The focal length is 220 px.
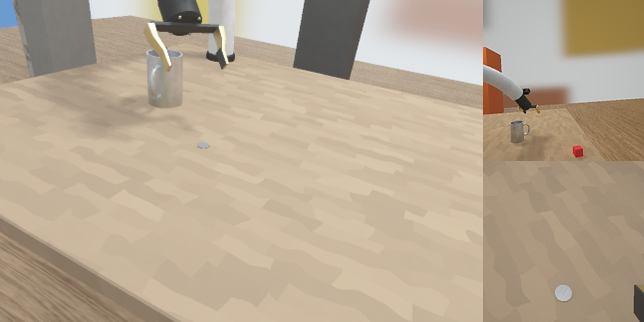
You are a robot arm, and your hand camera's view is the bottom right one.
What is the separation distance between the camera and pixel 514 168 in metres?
0.383

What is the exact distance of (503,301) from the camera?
0.816 ft

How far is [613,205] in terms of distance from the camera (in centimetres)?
34.7

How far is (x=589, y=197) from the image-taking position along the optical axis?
0.354m

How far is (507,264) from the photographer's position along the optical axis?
0.275m

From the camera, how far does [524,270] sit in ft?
0.894

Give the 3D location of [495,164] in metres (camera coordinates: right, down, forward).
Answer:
(-0.123, -0.139, 0.387)

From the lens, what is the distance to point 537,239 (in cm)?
30.0

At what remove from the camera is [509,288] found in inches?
10.16

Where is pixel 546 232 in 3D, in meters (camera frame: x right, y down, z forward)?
(-0.024, -0.013, 0.308)

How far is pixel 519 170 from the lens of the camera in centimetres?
38.1

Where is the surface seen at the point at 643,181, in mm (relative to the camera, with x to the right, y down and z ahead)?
(139, -106, 387)
